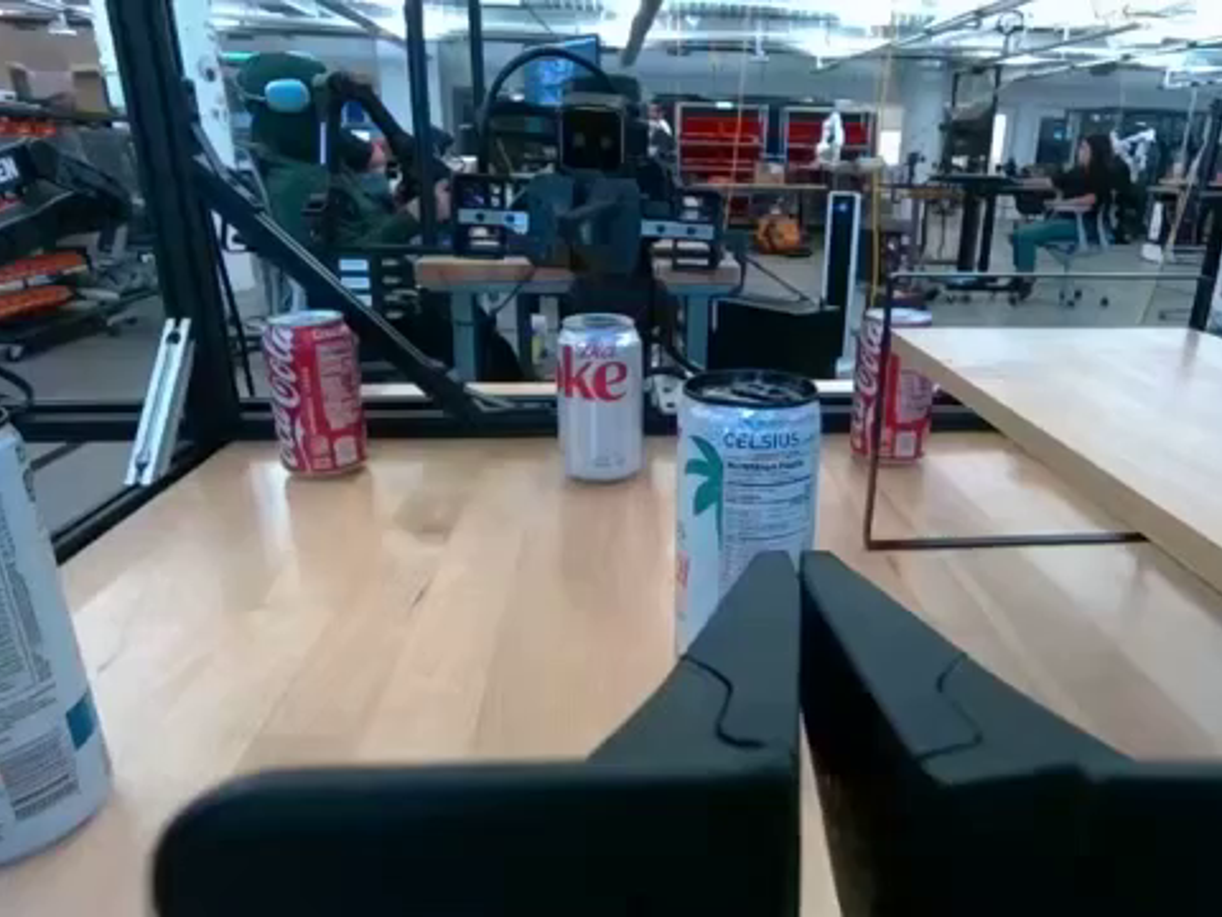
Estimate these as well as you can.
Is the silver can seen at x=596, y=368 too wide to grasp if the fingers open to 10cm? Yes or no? No
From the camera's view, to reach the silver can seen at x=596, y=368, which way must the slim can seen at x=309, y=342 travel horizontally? Right
